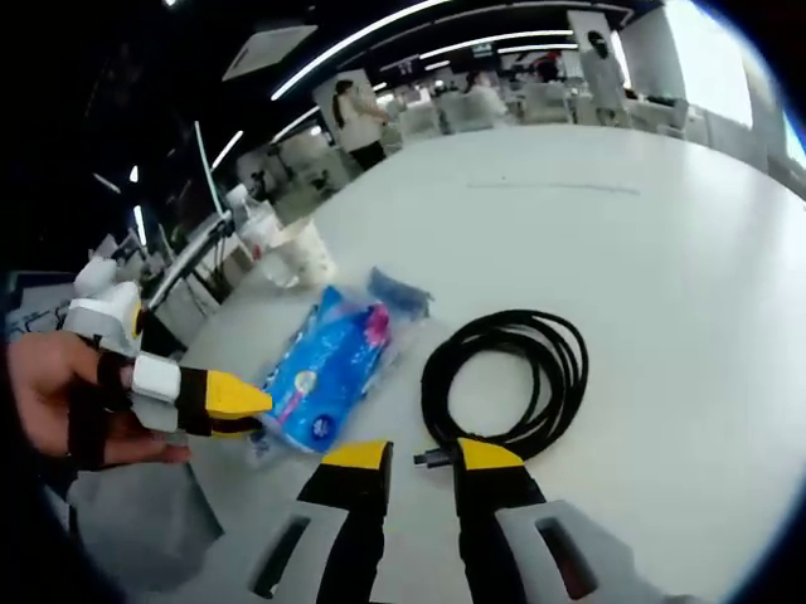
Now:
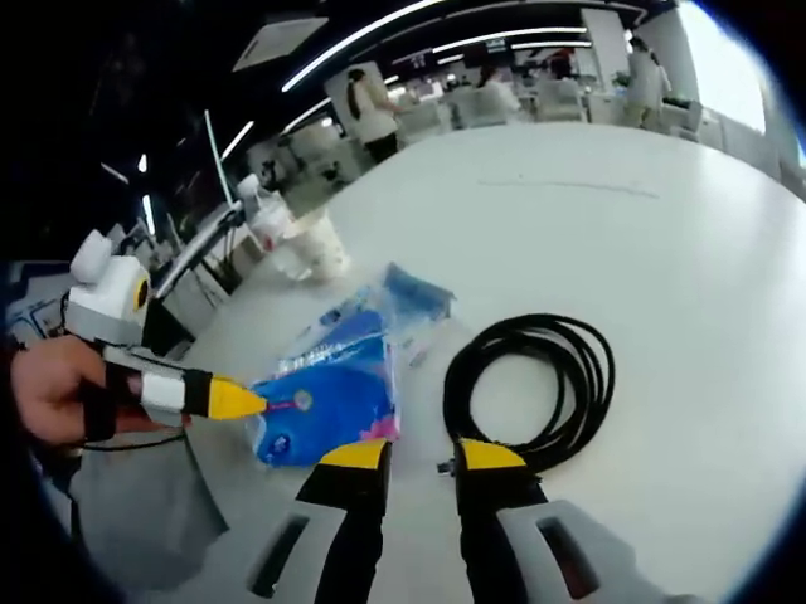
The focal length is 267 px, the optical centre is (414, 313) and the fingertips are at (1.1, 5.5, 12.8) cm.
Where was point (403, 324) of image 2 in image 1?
[385, 325]
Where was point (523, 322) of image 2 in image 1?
[501, 319]
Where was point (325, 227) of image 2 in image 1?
[310, 234]
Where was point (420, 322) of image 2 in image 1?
[400, 323]
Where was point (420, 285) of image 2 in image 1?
[399, 287]
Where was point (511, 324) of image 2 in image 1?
[490, 320]
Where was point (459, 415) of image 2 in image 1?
[437, 410]
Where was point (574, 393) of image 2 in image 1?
[550, 385]
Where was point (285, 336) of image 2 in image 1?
[273, 342]
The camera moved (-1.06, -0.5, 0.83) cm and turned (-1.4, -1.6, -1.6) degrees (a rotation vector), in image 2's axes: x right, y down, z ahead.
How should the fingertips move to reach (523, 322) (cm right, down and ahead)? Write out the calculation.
Match in image 1: (501, 319)
Lens distortion: too large to triangulate
Depth ≈ 18.0 cm
Right of the camera ≈ 7.7 cm
Down from the camera ≈ 0.7 cm
From the fingertips = (right, down, depth) - fingertips = (7.7, 0.7, 18.0) - (1.1, 5.5, 12.8) = (6.6, -4.8, 5.2) cm
Between the fingers? no
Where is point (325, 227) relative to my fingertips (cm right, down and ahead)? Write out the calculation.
Match in image 1: (310, 234)
Lens distortion: small
Corrected for the turn = (310, 234) rotated by (1.4, 1.6, 1.6) degrees = (320, 225)
Parallax in x = 320 - 325 = -5 px, too small to triangulate
Depth ≈ 29.8 cm
Right of the camera ≈ -10.8 cm
Down from the camera ≈ -10.5 cm
From the fingertips = (right, down, depth) - fingertips = (-10.8, -10.5, 29.8) - (1.1, 5.5, 12.8) = (-11.9, -16.0, 17.0) cm
Between the fingers? no
